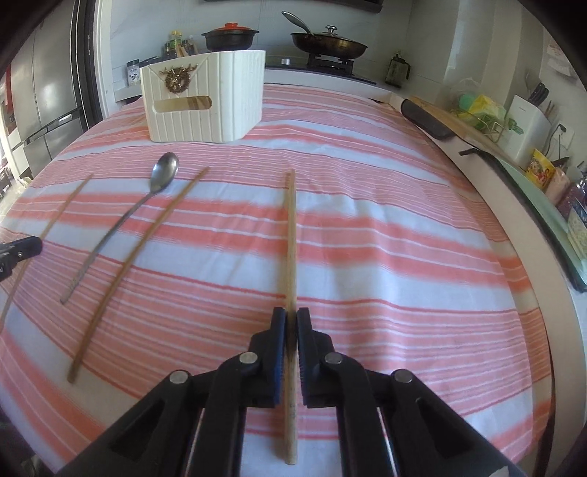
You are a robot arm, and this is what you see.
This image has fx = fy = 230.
Q1. How far is the spot at pixel <167, 342> located from the spot at pixel <247, 189>? Report lengths in millimeters. Roughly is fine.
A1. 146

Q2. How far is the spot at pixel <469, 323> located from the spot at pixel <297, 246>? Report lengths in millimeters. Roughly is fine.
A2. 152

Q3. Camera distance of the spot at pixel <297, 246>? Report lengths in millimeters. Roughly is fine.
A3. 162

Q4. how far behind the spot at pixel <469, 323>, depth-wise, is the spot at pixel <375, 96>? Report lengths in millimeters. Roughly is fine.
A4. 432

Q5. Which one's further back, the spot at pixel <247, 364> or the spot at pixel <322, 283>?
A5. spot at pixel <322, 283>

